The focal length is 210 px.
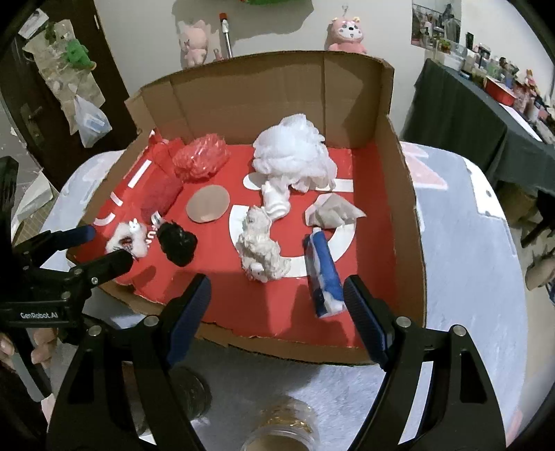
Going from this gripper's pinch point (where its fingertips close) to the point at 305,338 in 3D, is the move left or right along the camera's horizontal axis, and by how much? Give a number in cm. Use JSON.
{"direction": "right", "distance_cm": 2.3}

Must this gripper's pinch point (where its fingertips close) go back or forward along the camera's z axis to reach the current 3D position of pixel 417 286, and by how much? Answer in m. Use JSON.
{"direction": "back", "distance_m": 0.023}

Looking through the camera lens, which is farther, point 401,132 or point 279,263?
point 401,132

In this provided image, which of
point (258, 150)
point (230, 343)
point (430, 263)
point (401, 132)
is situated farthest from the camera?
point (401, 132)

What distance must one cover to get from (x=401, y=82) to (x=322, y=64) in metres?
1.016

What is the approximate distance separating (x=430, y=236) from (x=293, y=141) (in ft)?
0.598

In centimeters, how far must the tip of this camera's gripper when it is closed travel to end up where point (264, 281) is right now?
5.6

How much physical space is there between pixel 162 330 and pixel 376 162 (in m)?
0.257

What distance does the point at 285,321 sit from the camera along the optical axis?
0.166 m

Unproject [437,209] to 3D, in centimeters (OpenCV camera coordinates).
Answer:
(19.9, -1.5, 20.8)

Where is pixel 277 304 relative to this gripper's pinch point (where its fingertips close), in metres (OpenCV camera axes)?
(0.001, 0.035, 0.047)

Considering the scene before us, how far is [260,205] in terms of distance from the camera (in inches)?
9.50

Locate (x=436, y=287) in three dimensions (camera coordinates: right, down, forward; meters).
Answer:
(0.159, 0.065, 0.160)

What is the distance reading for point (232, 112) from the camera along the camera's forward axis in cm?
27.0

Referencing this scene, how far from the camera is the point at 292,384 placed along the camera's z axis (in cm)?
13.7

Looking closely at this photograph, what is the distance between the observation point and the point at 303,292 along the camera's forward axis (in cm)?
17.9

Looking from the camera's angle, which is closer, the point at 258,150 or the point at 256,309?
the point at 256,309

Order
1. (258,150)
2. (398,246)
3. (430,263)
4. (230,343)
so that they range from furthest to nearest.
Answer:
(258,150) → (430,263) → (398,246) → (230,343)

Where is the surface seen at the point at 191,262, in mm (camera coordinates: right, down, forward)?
(-88, 43, 209)

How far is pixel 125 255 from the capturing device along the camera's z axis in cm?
12.9

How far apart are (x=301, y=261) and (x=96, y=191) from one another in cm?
27.9

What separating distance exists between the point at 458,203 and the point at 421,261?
0.618 feet

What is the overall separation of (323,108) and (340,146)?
0.062 metres

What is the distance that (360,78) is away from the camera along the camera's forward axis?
0.629 feet

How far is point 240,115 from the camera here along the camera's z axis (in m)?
0.272

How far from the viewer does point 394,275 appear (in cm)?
14.8

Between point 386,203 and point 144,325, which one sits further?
point 386,203
